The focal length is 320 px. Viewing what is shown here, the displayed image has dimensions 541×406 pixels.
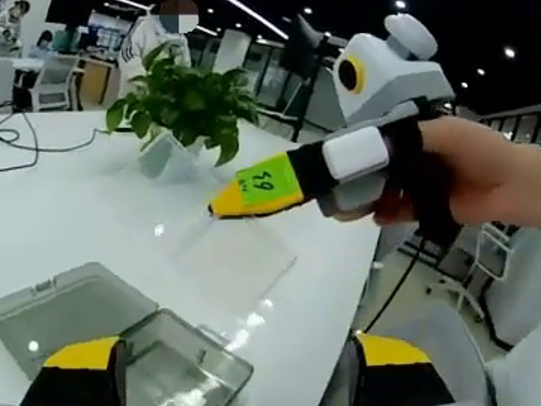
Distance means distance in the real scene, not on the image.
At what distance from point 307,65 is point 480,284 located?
8.039ft

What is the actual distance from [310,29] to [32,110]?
94.72 inches

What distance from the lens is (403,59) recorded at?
0.190 m

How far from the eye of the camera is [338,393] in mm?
320

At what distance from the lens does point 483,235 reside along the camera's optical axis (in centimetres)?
198.2

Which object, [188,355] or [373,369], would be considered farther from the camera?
[188,355]

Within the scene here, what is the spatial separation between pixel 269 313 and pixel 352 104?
314mm

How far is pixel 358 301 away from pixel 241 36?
5.750 metres

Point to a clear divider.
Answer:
(239, 260)

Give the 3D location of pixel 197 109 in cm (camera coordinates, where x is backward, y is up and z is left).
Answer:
(-64.9, 20.4, 15.4)

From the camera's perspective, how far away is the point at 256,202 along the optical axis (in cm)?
16.5

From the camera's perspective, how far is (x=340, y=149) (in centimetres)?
16.1

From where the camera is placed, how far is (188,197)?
695mm

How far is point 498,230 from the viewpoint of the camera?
2.093 metres

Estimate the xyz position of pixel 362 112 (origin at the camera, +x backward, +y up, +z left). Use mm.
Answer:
(-220, 66, -69)

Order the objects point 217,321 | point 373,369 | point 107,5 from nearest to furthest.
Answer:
point 373,369
point 217,321
point 107,5

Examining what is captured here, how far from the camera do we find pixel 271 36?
5.587m

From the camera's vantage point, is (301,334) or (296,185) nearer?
(296,185)
